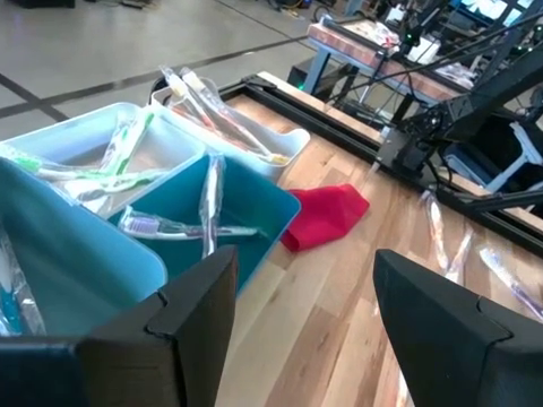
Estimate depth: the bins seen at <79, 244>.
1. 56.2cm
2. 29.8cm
2.
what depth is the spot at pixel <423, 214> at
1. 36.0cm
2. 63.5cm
2.
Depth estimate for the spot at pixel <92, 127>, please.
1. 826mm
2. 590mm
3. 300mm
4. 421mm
4.
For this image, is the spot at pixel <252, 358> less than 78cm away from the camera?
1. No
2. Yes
2.
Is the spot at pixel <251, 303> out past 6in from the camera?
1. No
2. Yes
2.
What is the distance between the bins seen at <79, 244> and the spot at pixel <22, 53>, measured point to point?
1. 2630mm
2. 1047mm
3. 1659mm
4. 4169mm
1.
